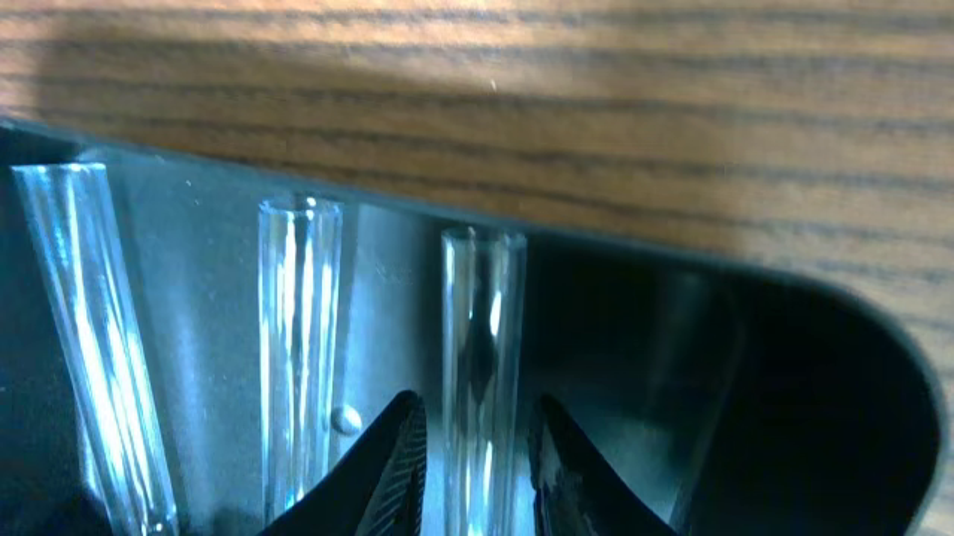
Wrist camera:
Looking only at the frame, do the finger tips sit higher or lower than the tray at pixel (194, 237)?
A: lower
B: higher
A
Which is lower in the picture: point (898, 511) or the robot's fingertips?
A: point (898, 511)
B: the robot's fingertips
A
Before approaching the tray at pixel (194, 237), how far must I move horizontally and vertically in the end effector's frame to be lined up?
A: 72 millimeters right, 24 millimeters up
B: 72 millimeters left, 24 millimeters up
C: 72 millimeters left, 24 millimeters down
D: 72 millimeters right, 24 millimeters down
B
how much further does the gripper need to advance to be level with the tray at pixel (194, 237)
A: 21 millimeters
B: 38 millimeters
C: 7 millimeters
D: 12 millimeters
B
